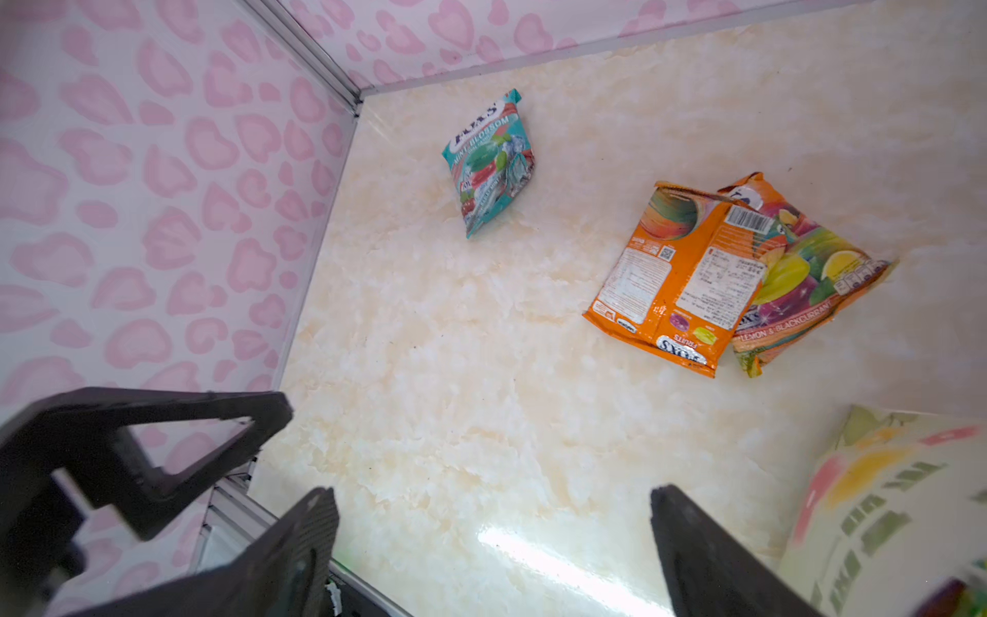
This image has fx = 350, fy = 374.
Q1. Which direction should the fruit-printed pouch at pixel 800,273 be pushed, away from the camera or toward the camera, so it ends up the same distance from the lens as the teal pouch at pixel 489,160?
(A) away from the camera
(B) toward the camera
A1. (A)

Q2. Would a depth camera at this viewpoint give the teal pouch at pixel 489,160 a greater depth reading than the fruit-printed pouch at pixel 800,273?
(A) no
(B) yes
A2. (B)

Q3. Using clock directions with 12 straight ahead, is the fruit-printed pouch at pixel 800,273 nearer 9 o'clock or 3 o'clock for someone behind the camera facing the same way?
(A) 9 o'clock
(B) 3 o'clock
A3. (B)

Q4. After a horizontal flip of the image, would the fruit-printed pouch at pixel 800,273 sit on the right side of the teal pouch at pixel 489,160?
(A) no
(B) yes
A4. (A)

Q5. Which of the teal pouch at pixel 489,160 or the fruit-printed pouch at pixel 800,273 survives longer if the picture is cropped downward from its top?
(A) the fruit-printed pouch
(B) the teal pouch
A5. (A)

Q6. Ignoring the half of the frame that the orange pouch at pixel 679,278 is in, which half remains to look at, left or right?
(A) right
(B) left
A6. (B)

